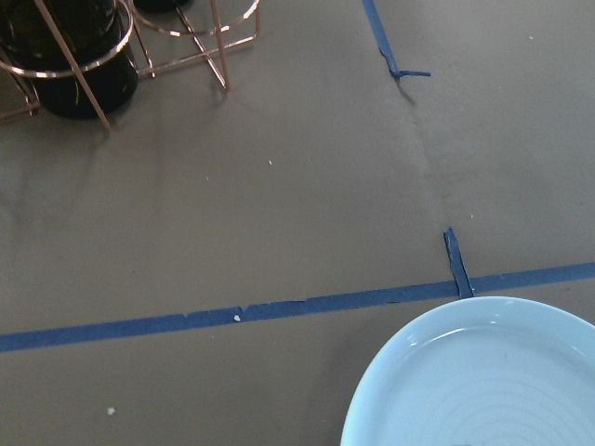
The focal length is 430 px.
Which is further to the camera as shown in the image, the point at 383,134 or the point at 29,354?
the point at 383,134

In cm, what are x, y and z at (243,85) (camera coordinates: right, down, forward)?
(-4.1, -10.5, 32.6)

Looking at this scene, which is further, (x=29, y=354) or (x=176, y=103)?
(x=176, y=103)

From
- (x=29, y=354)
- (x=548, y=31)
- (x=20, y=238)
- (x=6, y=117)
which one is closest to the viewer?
(x=29, y=354)

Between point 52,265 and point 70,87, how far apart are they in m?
0.110

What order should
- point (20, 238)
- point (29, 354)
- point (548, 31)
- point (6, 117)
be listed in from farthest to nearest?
point (548, 31) > point (6, 117) > point (20, 238) > point (29, 354)

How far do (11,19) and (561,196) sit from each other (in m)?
0.353

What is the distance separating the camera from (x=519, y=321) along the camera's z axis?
24.0 centimetres

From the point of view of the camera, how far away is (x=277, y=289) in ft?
0.841

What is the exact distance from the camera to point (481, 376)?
23.4 centimetres

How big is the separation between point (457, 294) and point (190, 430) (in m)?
0.169

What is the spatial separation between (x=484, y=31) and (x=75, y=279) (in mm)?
371

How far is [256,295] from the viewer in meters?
0.254

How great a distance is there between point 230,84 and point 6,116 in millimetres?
157

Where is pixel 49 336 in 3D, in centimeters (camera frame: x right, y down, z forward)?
(-13.6, 6.1, 23.7)

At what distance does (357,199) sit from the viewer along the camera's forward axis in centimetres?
28.7

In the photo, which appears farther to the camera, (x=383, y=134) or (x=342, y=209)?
(x=383, y=134)

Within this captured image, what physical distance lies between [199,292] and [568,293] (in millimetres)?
225

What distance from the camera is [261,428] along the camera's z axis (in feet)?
0.729

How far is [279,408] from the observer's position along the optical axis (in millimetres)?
227

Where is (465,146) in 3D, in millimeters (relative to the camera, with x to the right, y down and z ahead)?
(121, -57, 313)

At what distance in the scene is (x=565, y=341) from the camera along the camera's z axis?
236mm

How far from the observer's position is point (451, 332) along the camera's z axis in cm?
24.0
